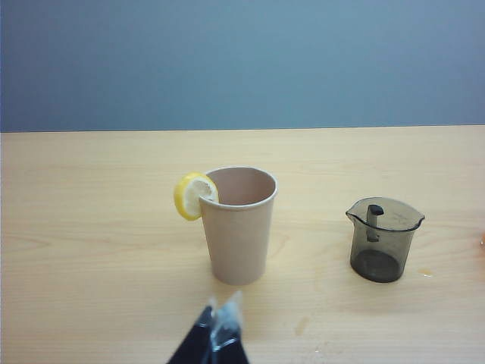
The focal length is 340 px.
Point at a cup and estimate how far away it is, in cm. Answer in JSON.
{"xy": [238, 220], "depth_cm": 27.8}
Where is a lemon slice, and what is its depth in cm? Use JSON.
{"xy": [194, 186], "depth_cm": 28.5}
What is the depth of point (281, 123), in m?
0.712
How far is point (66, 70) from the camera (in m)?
0.656
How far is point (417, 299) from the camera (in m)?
0.306
